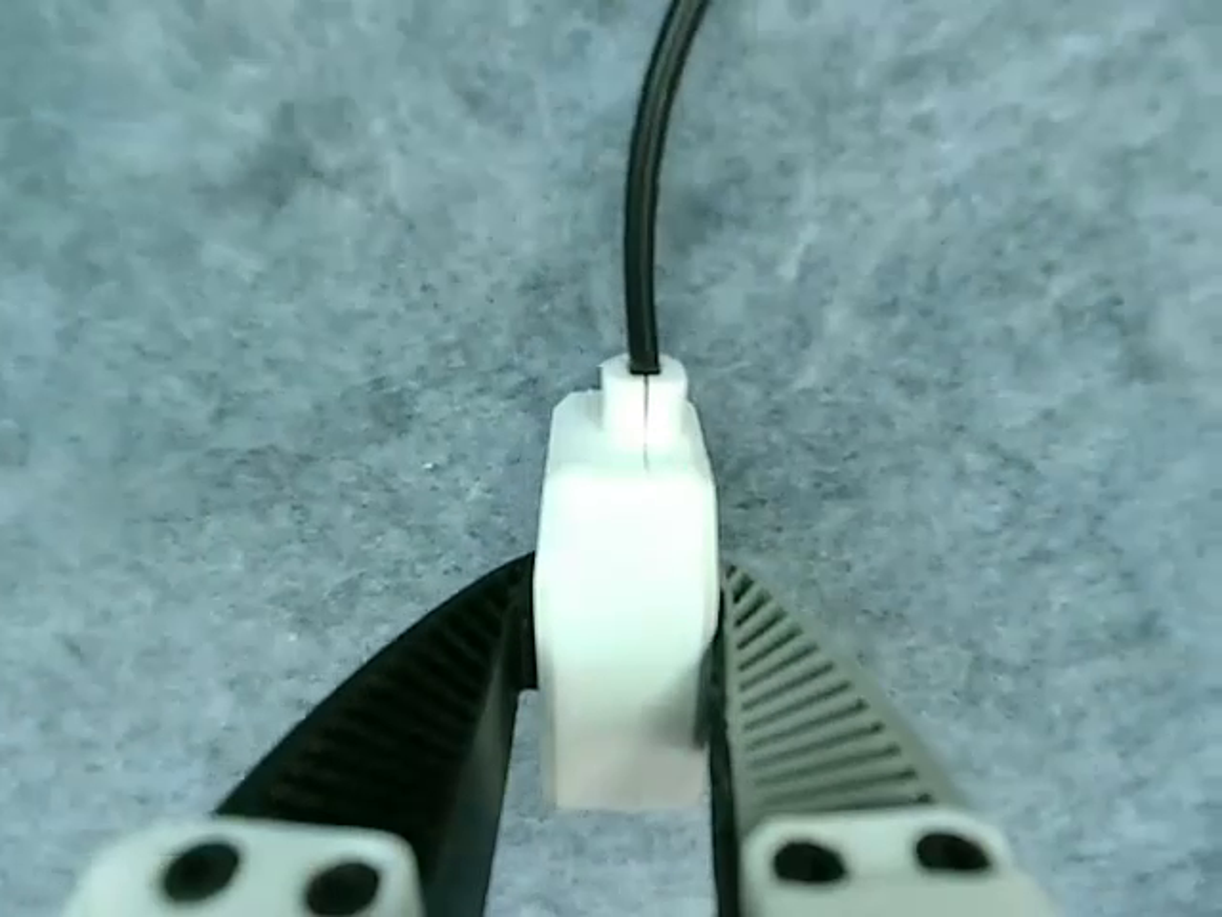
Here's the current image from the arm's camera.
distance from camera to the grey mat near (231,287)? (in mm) 102 mm
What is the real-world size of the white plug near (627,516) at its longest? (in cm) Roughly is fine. 6 cm
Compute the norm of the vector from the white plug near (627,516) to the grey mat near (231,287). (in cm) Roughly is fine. 5 cm
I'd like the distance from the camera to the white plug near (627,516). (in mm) 98 mm
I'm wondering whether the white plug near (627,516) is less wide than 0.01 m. no
